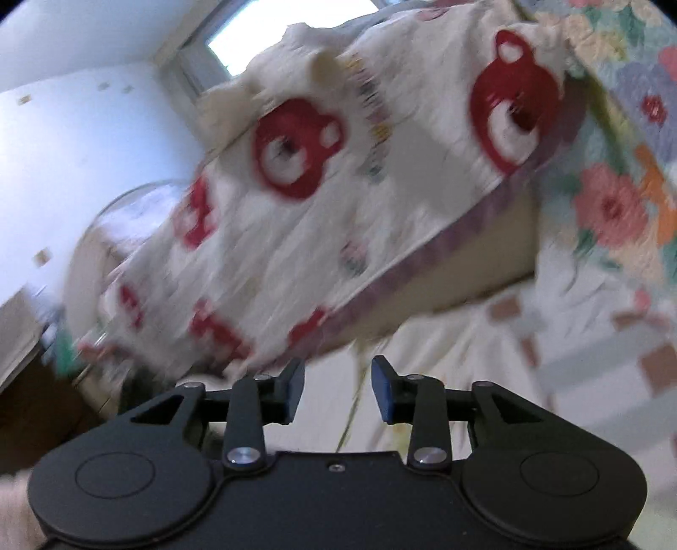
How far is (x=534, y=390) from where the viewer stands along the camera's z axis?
34.1 cm

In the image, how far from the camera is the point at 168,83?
231.2cm

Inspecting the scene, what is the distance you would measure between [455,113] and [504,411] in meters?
0.51

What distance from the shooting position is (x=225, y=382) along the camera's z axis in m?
0.87

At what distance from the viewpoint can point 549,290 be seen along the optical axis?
449 mm

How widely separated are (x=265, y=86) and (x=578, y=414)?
73.0 cm

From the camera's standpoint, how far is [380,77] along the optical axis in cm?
46.2

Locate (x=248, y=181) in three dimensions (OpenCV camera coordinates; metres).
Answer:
(-0.195, -0.243, 0.654)

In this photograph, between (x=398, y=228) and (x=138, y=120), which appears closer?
(x=398, y=228)

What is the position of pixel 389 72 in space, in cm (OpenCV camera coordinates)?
(9.2, -38.1, 45.0)

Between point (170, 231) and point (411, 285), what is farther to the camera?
point (170, 231)

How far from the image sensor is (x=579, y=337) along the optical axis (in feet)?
1.12

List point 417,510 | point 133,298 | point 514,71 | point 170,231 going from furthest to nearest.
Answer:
point 133,298
point 170,231
point 514,71
point 417,510

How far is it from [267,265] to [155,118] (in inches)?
99.74

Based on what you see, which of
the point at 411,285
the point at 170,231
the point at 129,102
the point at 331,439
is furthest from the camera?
the point at 129,102

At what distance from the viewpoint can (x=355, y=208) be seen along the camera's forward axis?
61.2cm

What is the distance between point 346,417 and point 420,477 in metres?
0.52

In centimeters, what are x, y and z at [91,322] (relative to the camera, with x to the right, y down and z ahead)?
(-128.1, 16.2, 128.4)

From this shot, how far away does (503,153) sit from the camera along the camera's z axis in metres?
0.42

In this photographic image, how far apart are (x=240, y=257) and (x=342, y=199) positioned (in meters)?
0.31

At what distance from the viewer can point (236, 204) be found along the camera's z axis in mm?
690

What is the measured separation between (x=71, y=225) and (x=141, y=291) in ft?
3.92

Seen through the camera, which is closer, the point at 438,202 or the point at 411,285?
the point at 438,202
